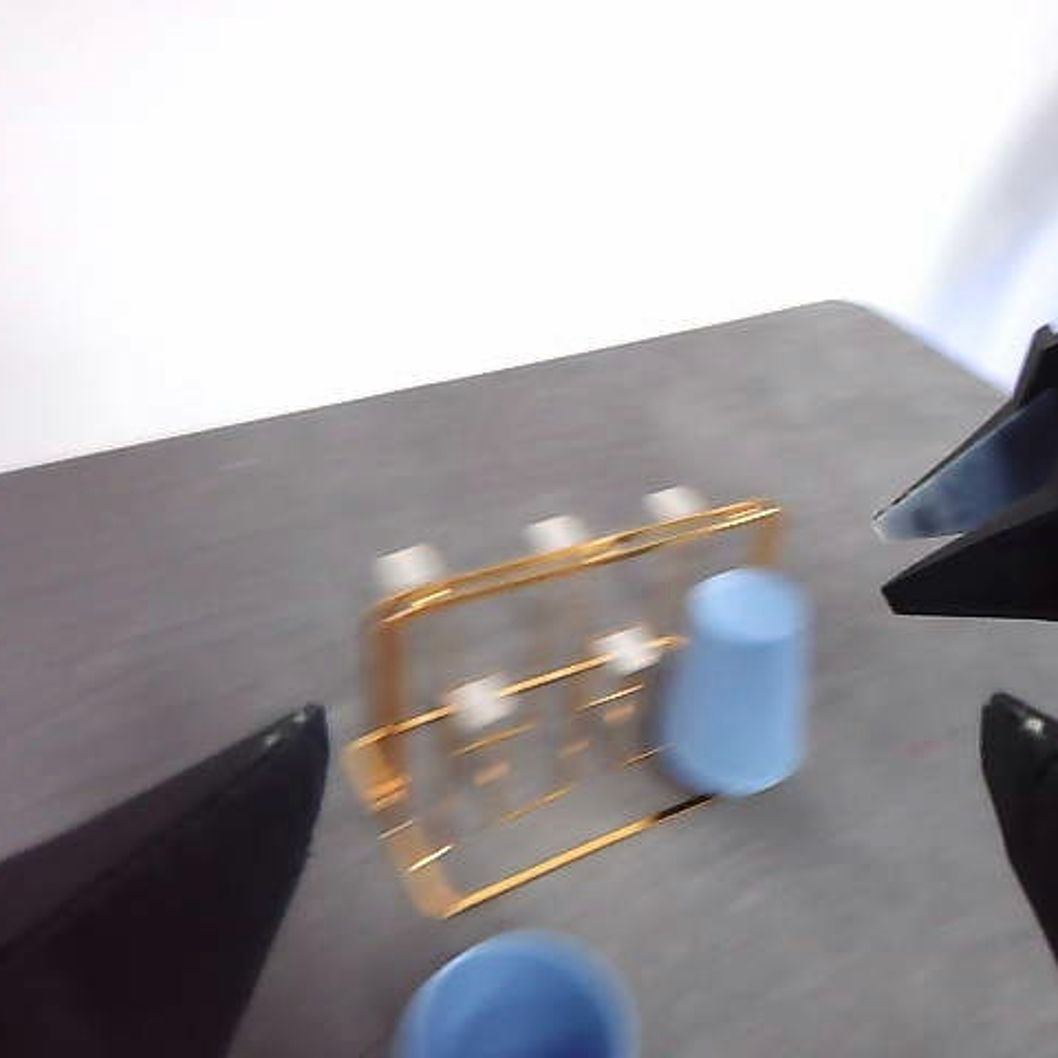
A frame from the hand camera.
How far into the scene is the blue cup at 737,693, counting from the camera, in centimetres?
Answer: About 53.1 centimetres.
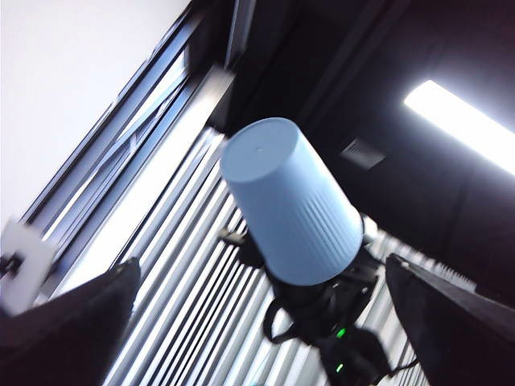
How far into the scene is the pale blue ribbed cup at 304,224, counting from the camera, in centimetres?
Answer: About 26.1 centimetres.
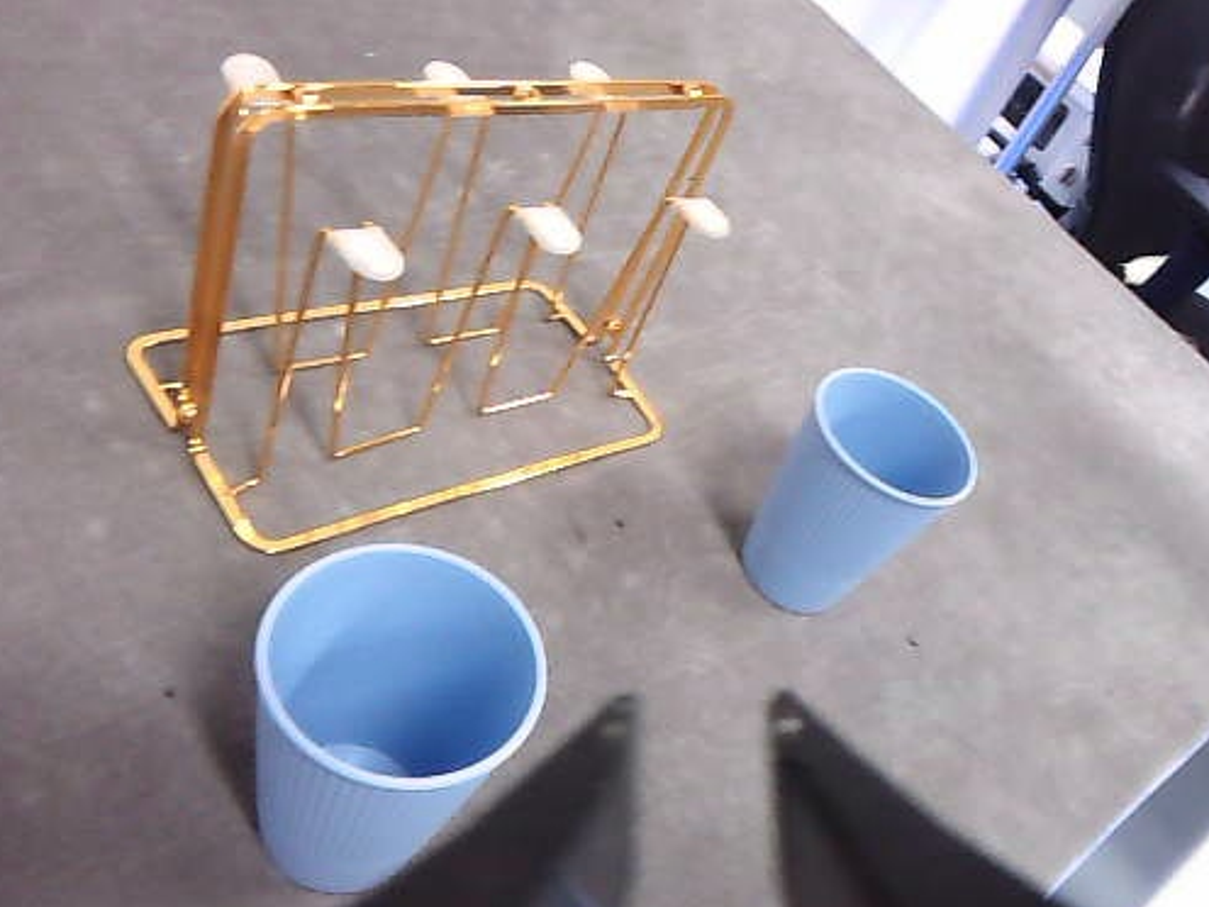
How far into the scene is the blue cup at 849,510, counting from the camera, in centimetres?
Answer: About 47.9 centimetres.
